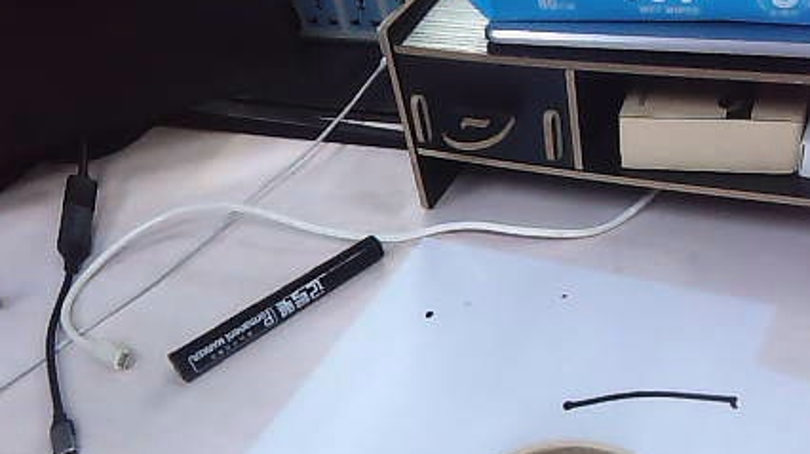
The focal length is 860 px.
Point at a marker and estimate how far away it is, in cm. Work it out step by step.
Position in the image: (282, 304)
Opposite edges: (177, 369), (381, 247)
Size in the image = √((381 - 177)² + (369 - 247)²) = 238 px
True size ≈ 13.7 cm
Depth = focal length × true size / size in the image = 860 × 13.7 / 238 = 49.5 cm
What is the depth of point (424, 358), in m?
0.457
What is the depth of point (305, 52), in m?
0.739
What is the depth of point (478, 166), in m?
0.576
